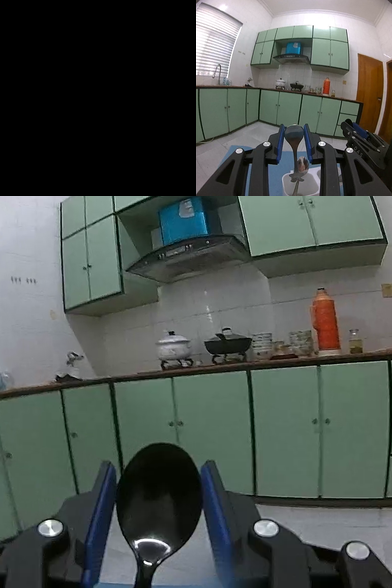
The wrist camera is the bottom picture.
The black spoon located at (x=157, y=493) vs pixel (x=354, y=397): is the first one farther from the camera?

no

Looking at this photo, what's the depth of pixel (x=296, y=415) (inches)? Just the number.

59.3

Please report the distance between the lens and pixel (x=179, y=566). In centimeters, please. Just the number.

114.1

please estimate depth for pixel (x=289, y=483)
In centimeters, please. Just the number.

155.9

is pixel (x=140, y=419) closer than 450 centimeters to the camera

yes

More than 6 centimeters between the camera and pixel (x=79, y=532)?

yes

